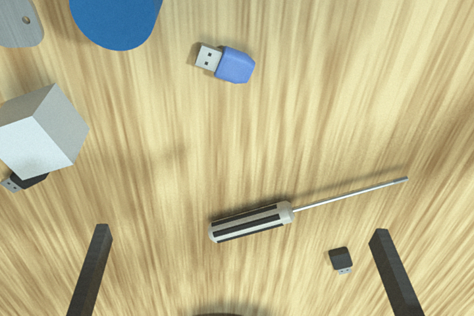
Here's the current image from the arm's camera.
Estimate how much forward motion is left before the fingertips draw level with the key. I need it in centimetres. Answer in JSON.

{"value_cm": 9.8}

Hey, is point (x=295, y=89) within 20 cm of your fingertips right now? Answer in JSON.

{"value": true}

Which direction and how far sideways to align the fingertips with the block? I need it in centimetres. Answer in JSON. Count right as positive.

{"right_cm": -10.4}

To get my fingers lined up with the key, which way and how far do I move sideways? I need it in centimetres. Answer in JSON. Positive means right.

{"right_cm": -11.7}

Does the end effector have to travel left to line up with the USB stick? Answer in JSON.

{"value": true}

